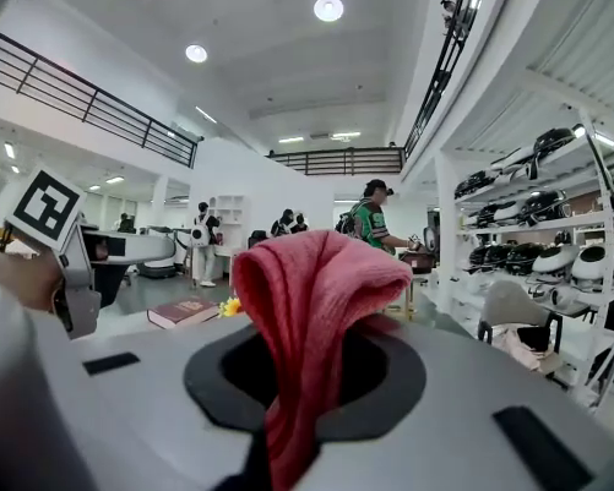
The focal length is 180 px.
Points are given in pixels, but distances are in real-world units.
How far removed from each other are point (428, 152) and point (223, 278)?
4836 mm

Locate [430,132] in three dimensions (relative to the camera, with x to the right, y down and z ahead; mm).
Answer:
(1876, -1625, 2137)

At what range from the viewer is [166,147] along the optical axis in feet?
11.208

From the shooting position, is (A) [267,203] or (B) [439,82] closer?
(B) [439,82]

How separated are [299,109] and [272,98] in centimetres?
97.8

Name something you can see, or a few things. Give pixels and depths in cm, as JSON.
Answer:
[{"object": "cloth", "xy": [305, 311], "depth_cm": 8.4}]

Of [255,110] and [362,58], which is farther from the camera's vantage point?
[255,110]

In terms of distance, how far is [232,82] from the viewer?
395.8 cm

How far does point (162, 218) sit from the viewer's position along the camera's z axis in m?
3.720

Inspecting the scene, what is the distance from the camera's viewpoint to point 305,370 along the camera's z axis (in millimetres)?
80

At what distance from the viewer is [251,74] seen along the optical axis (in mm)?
3717

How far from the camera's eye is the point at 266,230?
3.792m

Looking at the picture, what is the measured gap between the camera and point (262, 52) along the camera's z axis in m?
3.037

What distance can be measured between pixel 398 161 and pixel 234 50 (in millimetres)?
5247

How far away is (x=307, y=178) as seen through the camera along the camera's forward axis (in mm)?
3657

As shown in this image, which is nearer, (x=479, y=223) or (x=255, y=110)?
(x=479, y=223)

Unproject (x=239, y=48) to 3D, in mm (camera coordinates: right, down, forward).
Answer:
(-1714, -4700, 2844)

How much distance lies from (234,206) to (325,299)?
4.151 meters
